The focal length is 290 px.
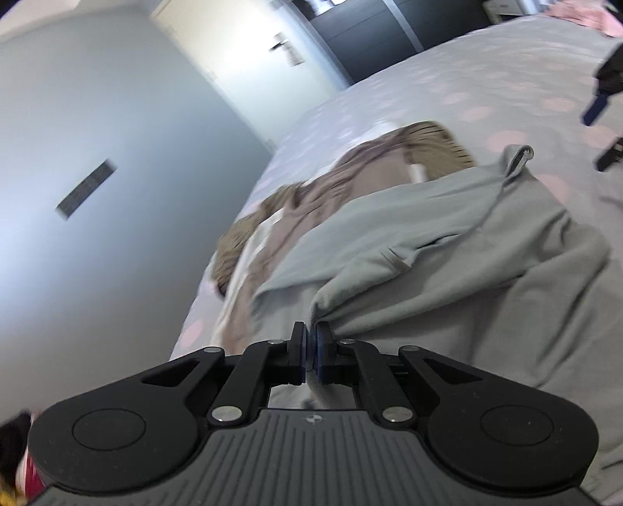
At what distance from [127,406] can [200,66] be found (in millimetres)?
2889

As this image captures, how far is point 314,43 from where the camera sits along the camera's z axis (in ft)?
6.150

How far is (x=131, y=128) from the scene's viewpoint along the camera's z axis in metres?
1.404

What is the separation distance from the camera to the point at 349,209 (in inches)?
14.45

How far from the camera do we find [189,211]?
1.663m

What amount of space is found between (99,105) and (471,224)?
195.9cm

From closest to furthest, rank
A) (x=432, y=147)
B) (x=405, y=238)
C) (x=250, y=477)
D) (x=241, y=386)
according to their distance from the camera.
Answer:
(x=250, y=477) < (x=241, y=386) < (x=405, y=238) < (x=432, y=147)

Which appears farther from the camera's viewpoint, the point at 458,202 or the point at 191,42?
the point at 191,42

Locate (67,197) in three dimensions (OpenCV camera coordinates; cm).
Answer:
(-119.2, -30.4, 100.7)

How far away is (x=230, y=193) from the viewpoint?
6.631ft

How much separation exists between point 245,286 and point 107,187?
134.6cm

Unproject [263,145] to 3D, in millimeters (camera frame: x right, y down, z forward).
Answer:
(-468, -1083, 2568)

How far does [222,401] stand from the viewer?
0.209ft

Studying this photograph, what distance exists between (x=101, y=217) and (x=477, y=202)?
1.530m

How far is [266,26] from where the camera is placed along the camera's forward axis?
178.8 centimetres

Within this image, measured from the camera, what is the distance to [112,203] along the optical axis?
4.032 ft

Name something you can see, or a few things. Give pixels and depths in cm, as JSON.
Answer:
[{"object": "grey garment", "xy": [467, 253], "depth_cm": 22.0}]

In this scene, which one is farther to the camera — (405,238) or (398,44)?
(398,44)
